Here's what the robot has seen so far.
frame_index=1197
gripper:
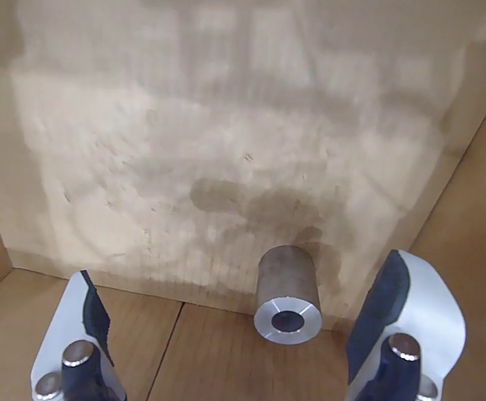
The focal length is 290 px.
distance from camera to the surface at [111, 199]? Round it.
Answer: Roughly 0.20m.
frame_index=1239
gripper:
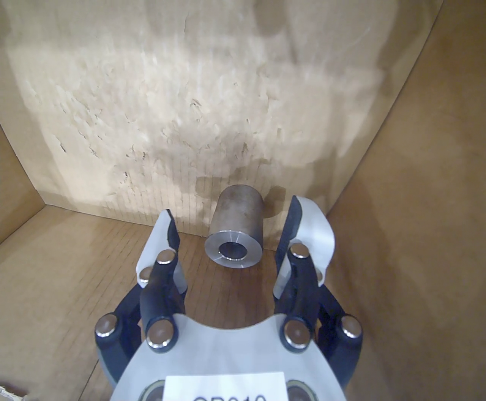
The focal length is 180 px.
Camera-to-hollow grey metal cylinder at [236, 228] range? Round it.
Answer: I'd estimate 0.12m.
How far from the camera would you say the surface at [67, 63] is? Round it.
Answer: Roughly 0.11m from the viewpoint.
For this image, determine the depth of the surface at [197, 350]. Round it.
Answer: 0.06m, roughly.
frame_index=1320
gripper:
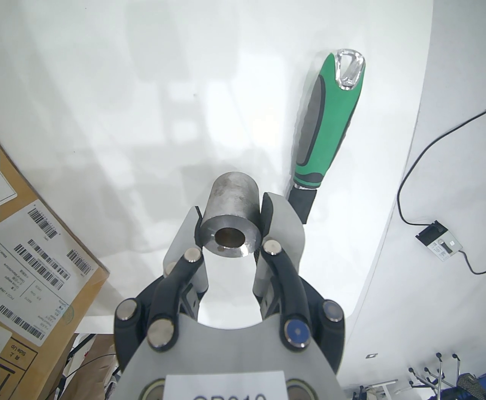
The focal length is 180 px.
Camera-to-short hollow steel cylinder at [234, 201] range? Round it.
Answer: About 0.11m from the camera.
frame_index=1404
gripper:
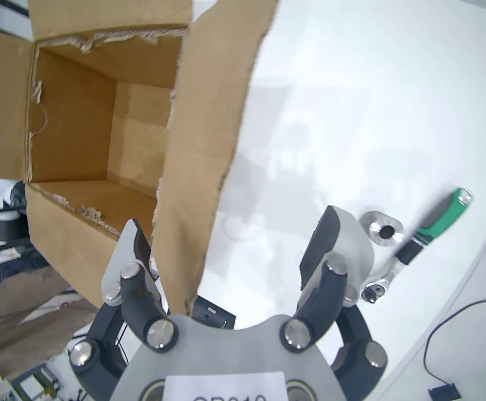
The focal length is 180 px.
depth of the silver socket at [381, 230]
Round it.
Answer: 0.23m or so.
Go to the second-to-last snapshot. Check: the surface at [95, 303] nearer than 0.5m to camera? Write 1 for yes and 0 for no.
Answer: 1
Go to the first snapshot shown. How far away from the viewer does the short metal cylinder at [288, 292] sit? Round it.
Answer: About 0.16m from the camera.
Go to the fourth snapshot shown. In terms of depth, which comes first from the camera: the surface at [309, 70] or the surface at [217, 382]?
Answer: The surface at [217, 382], by the look of it.
